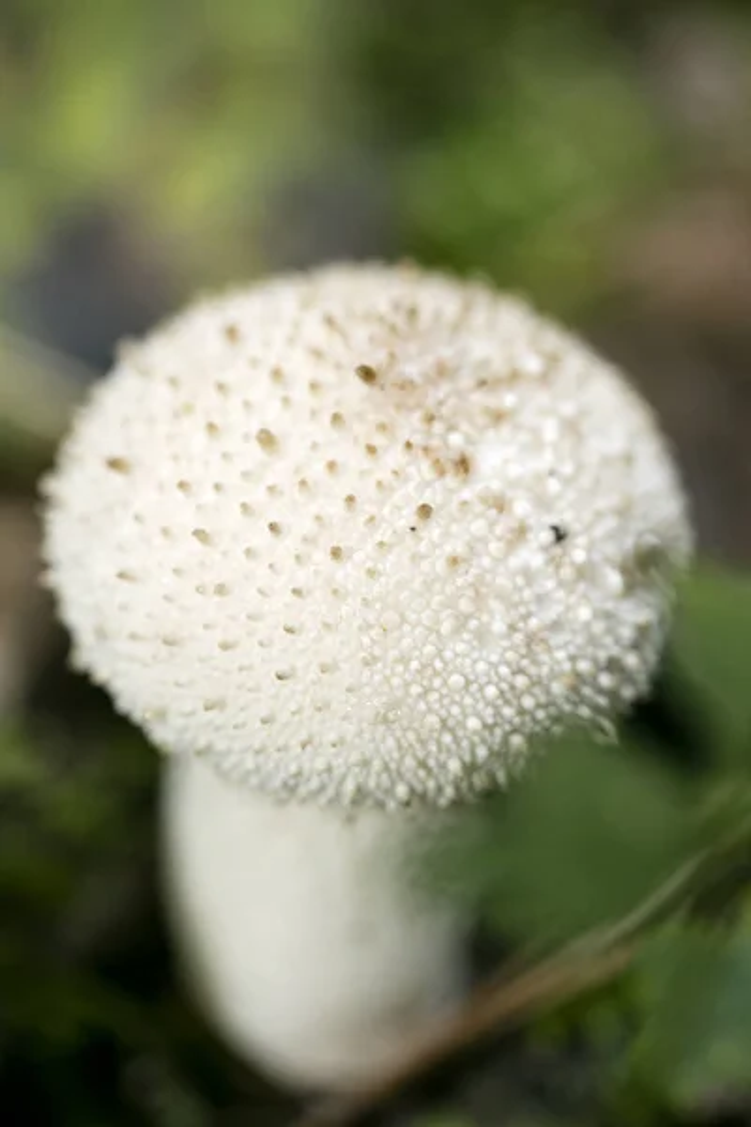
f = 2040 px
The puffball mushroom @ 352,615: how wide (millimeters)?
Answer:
36 mm
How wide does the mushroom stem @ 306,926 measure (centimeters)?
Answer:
2.1 cm
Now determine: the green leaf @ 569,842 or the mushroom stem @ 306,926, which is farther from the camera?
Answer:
the mushroom stem
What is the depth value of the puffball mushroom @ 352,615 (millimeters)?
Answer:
114 mm
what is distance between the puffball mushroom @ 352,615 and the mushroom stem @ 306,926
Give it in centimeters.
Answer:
4.0 cm
